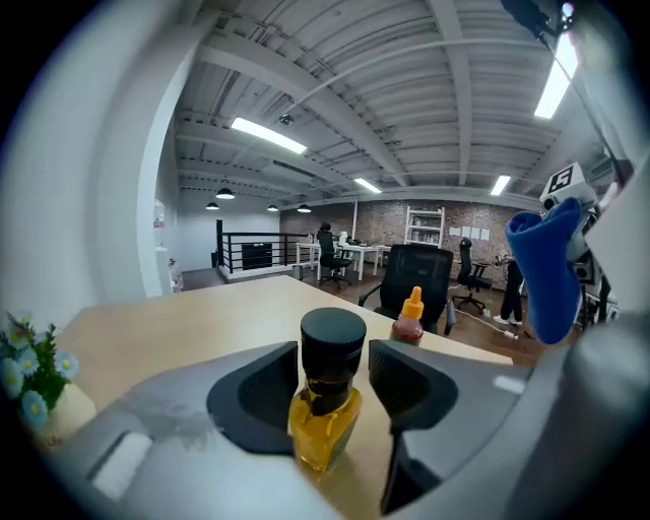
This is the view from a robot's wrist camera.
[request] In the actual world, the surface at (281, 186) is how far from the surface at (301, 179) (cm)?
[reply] 91.4
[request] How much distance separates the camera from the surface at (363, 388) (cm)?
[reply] 21.8
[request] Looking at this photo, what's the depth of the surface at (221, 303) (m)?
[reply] 0.467
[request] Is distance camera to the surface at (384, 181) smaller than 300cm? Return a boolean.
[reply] False
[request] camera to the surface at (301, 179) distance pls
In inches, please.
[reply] 169.6
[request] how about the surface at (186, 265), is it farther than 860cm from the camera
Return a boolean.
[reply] False
